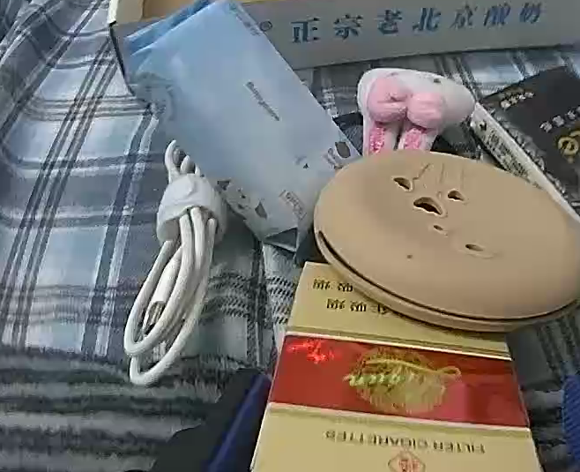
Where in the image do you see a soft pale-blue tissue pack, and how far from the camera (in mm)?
[236,123], 157 mm

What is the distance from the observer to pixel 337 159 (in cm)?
17.6

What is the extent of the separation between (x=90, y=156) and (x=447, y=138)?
0.151 meters

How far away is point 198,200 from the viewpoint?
168 mm

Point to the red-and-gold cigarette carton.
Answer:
[397,437]

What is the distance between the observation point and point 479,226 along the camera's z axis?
0.130 m

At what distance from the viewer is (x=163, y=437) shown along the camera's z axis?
0.113 m

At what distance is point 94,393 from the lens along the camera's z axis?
12.8cm

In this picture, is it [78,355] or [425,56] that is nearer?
[78,355]

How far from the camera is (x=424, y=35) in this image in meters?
0.234

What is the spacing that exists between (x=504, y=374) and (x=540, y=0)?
20.2 centimetres

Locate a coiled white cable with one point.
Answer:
[171,275]

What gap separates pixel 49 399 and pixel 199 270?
54 mm

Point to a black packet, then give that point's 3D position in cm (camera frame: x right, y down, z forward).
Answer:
(576, 153), at (9.6, -2.9, 16.4)

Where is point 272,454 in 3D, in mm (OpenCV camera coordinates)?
(-4, 38, 89)

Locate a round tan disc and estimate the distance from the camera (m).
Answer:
(449,245), 0.124 m

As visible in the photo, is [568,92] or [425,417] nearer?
[425,417]

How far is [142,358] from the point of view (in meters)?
0.143

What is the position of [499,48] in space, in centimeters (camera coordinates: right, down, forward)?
(10.3, -9.6, 24.9)

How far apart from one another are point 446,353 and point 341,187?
0.168 ft

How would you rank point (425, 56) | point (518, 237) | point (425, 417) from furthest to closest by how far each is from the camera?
1. point (425, 56)
2. point (518, 237)
3. point (425, 417)

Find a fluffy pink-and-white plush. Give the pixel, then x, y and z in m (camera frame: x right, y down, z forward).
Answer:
(411, 106), at (0.043, -0.047, 0.189)

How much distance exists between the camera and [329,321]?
121 mm
